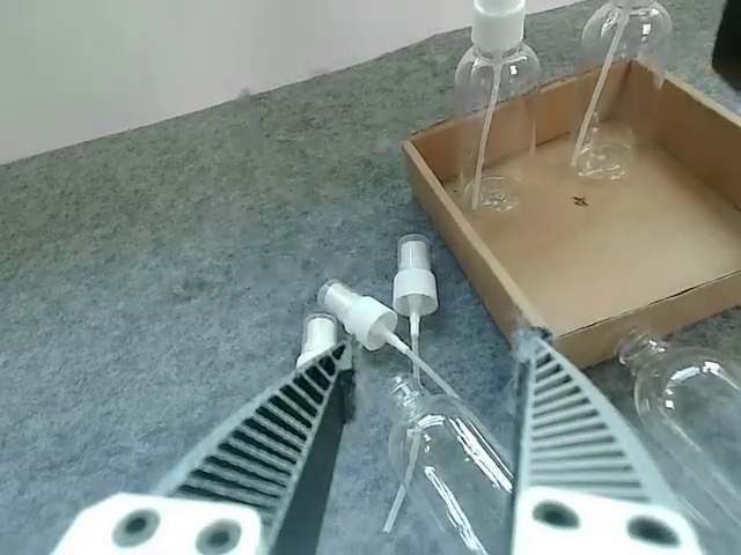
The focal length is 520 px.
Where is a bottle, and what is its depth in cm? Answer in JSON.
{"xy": [498, 72], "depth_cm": 24.0}
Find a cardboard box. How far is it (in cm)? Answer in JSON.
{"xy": [646, 254], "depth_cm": 27.0}
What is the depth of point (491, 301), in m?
0.25
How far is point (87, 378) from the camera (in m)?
0.29
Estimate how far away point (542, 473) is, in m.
0.09
